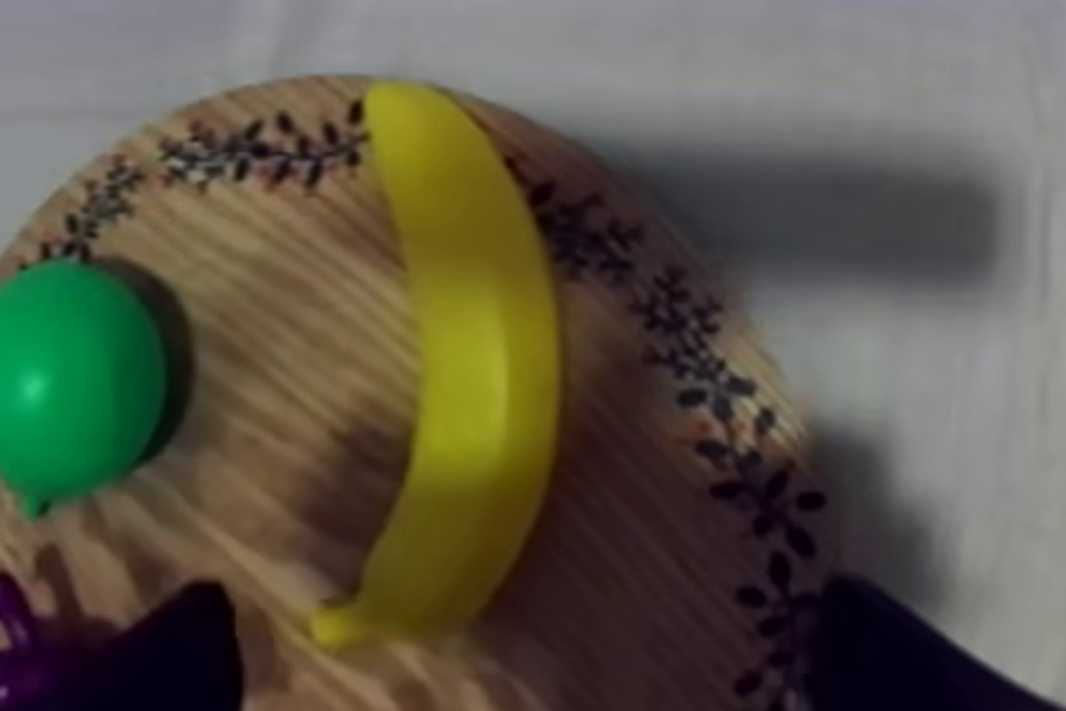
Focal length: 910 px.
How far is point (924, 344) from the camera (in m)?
0.222
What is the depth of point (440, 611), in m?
0.217
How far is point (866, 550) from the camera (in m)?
0.225
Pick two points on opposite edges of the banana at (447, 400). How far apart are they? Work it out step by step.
Real span ≈ 12.5 cm
Endpoints: (423, 635), (476, 123)
Span in the image = √((476 - 423)² + (635 - 123)²) = 515 px
